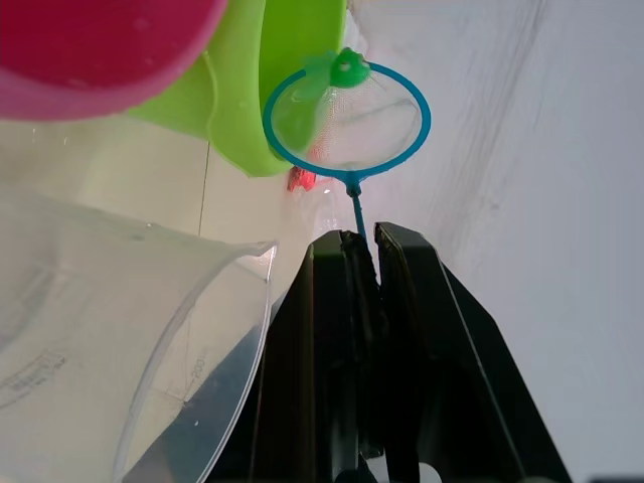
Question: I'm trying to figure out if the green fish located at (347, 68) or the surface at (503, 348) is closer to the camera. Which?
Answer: surface at (503, 348)

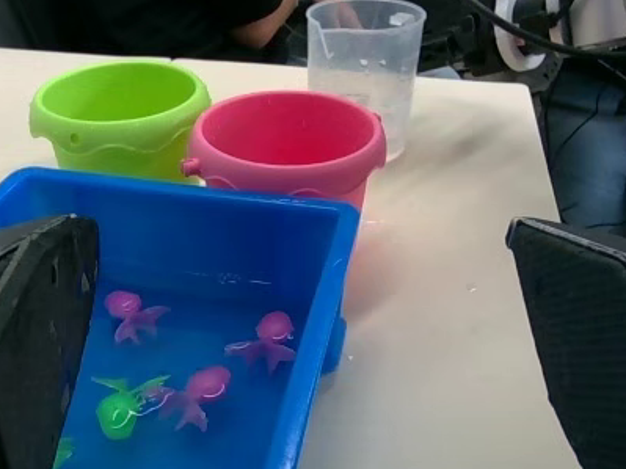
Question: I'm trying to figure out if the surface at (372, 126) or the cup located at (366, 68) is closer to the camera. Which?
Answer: surface at (372, 126)

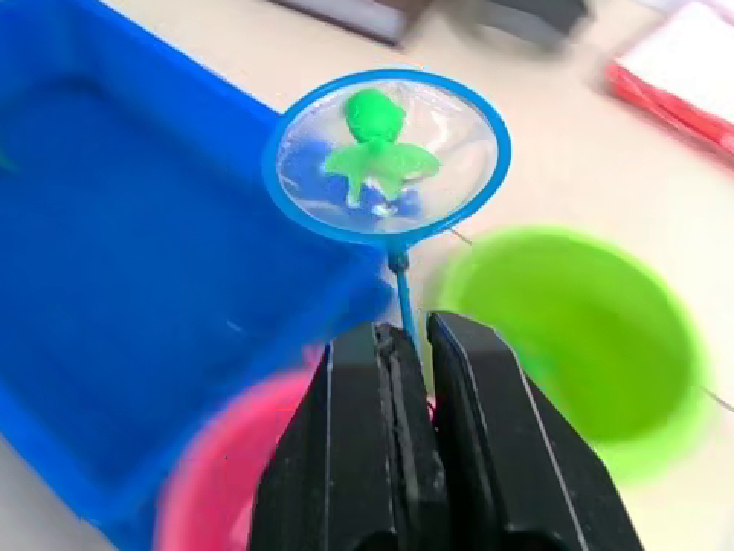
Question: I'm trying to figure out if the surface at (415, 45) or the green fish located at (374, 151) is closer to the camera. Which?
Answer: green fish located at (374, 151)

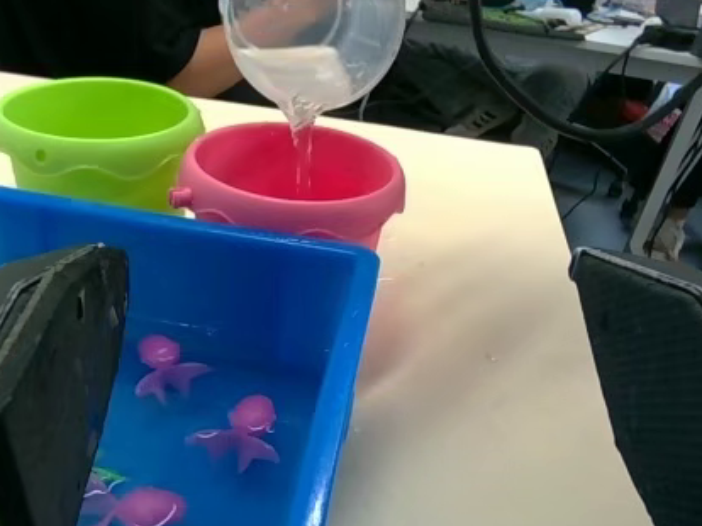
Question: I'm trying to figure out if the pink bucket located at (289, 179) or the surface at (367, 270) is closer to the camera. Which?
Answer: surface at (367, 270)

